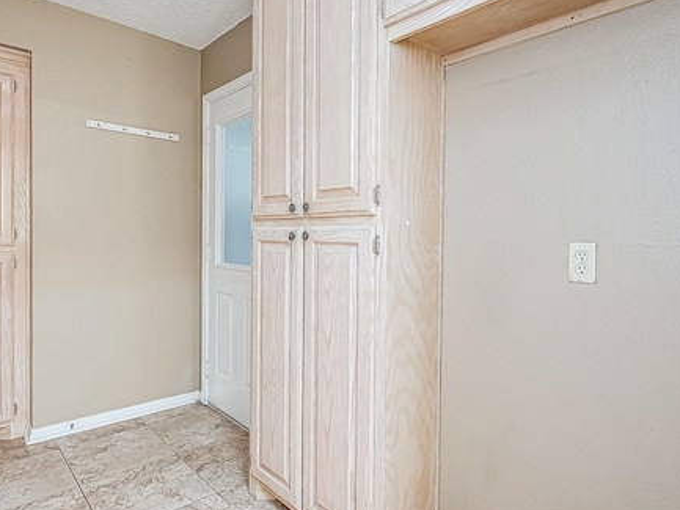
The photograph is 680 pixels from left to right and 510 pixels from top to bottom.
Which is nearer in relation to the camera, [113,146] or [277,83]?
[277,83]

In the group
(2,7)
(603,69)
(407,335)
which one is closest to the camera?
(603,69)

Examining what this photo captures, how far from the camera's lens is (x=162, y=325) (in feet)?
9.76

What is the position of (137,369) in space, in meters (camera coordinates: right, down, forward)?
(-1.34, 0.75, 2.87)

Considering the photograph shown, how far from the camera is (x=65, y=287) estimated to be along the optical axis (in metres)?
2.57

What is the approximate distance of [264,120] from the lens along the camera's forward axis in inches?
72.5

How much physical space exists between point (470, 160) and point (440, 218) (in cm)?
23

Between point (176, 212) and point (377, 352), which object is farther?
point (176, 212)

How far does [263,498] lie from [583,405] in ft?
4.73

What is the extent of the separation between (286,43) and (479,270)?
1168mm

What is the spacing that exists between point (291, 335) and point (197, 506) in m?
0.93

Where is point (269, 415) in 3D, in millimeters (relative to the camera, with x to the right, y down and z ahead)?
(-303, 684, 1872)

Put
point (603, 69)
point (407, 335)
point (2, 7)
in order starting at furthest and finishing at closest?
1. point (2, 7)
2. point (407, 335)
3. point (603, 69)

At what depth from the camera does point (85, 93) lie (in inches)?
102

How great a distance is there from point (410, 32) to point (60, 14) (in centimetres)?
232

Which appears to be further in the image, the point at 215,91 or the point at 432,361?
the point at 215,91

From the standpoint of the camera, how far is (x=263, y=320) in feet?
6.19

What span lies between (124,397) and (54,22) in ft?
7.66

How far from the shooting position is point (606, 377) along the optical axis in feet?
4.01

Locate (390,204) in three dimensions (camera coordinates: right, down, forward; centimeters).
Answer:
(17, -17, 142)

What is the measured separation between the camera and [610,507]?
1.23 meters

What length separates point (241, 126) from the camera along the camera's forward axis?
9.13ft

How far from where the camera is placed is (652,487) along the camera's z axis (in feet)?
3.77
